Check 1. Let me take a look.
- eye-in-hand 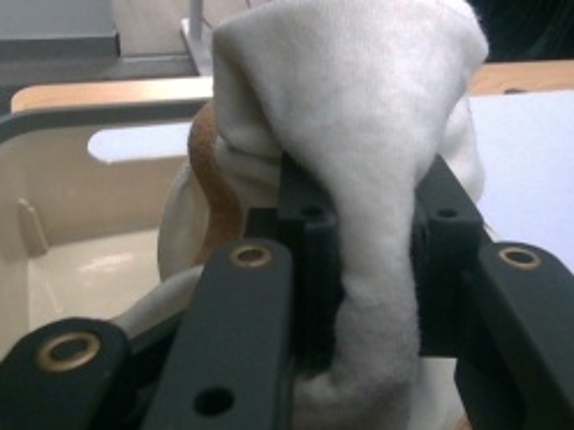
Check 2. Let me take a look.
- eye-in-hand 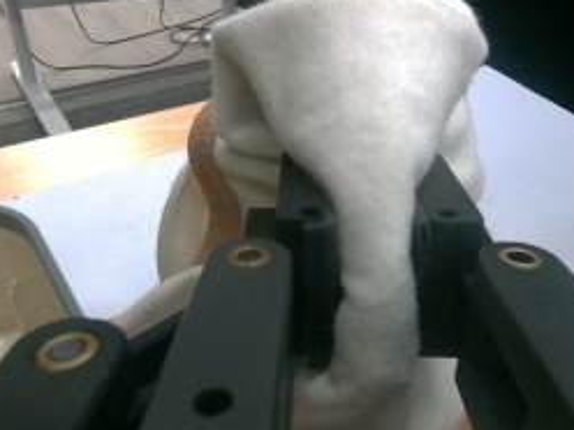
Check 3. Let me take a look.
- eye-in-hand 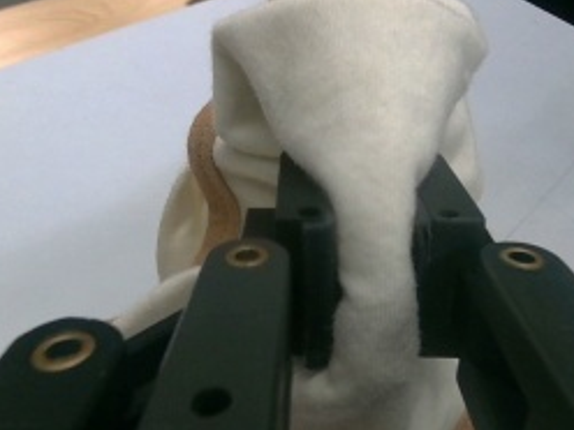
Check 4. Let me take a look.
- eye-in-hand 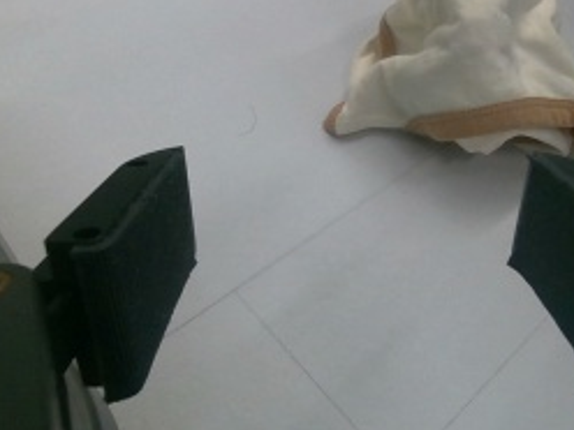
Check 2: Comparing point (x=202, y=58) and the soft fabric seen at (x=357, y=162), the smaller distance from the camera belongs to the soft fabric seen at (x=357, y=162).
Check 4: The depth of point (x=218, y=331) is 19.1 centimetres.
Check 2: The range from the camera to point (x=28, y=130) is 163.1 centimetres.
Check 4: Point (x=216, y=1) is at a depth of 33.6 centimetres.
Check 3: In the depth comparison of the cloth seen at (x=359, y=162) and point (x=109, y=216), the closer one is the cloth seen at (x=359, y=162).
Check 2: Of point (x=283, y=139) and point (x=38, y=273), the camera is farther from point (x=38, y=273).
